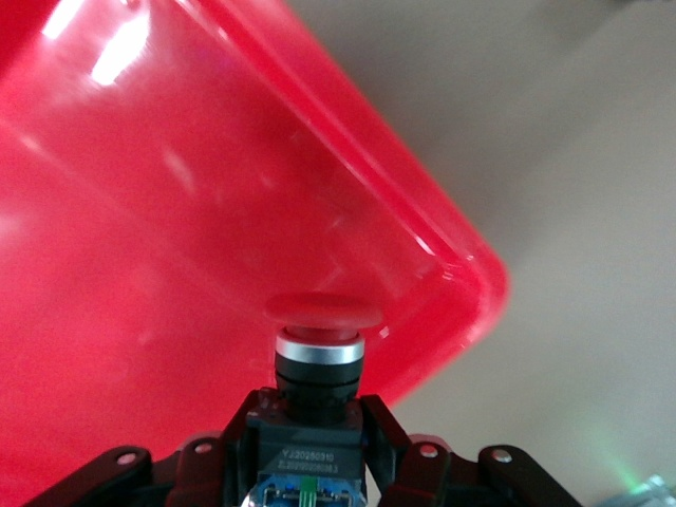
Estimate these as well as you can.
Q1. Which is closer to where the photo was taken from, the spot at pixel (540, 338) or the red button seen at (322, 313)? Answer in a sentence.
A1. The red button seen at (322, 313) is in front.

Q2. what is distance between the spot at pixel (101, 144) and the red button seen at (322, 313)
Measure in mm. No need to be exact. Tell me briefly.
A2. Looks like 120 mm.

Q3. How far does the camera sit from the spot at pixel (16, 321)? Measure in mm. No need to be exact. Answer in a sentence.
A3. It's 202 mm away.

